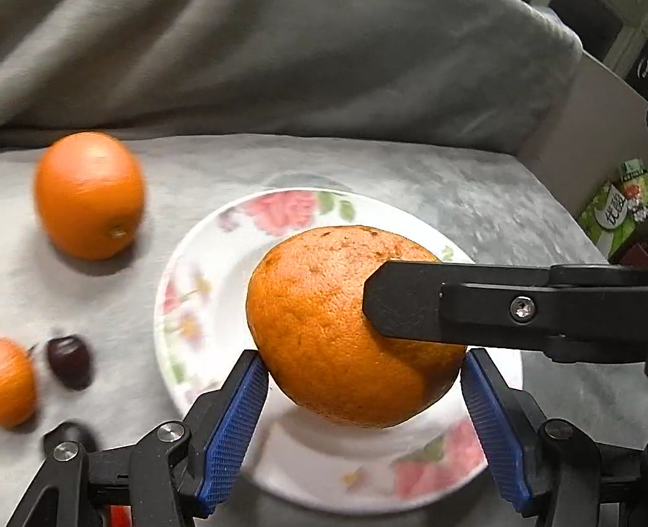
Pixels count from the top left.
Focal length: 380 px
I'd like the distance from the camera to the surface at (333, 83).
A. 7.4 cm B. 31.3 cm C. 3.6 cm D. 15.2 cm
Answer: B. 31.3 cm
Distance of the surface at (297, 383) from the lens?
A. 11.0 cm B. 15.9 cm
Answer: A. 11.0 cm
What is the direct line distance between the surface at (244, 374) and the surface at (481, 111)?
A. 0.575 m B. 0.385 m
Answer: B. 0.385 m
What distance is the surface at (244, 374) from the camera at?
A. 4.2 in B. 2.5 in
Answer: A. 4.2 in
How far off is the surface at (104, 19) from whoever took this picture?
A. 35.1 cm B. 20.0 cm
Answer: B. 20.0 cm
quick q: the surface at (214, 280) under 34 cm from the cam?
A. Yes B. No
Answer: A. Yes
